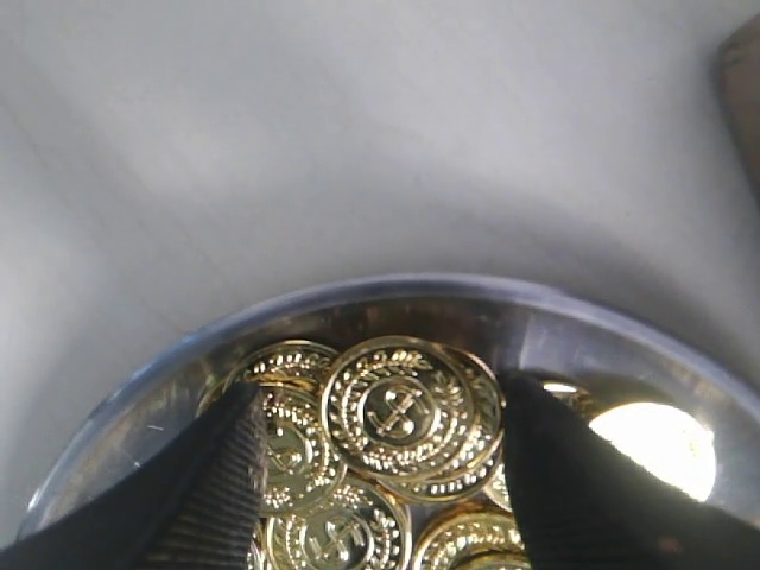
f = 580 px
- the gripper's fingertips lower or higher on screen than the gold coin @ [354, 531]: higher
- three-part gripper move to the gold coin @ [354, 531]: 7 mm left, then 35 mm down, then 8 mm forward
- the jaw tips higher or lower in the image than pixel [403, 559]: higher
